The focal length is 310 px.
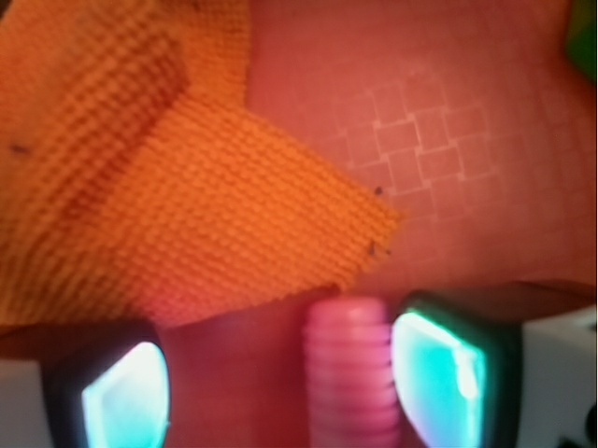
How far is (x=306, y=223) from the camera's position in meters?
0.06

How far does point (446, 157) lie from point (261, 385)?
7.0 cm

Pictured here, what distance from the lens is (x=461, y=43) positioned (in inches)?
2.76

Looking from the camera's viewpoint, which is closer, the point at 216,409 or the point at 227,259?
the point at 227,259

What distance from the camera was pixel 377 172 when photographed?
7.1 centimetres

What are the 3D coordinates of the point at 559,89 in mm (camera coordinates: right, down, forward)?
(68, -34, 68)

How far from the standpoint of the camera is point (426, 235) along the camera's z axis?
0.07m

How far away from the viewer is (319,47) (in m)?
0.07

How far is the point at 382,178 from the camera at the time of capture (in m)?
0.07

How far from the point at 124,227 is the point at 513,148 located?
0.08 meters

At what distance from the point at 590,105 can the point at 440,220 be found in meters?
0.05

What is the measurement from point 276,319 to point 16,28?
0.283 feet

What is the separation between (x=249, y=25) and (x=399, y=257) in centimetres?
6.7

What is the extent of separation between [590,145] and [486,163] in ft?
0.09

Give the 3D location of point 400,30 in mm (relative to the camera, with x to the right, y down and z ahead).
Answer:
(28, -48, 72)

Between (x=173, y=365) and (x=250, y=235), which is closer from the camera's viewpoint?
(x=250, y=235)

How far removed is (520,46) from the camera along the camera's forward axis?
0.07 meters

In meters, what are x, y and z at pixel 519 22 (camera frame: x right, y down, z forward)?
(0.059, -0.052, 0.069)

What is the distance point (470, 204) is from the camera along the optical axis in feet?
0.23

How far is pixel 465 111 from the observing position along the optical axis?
70 mm
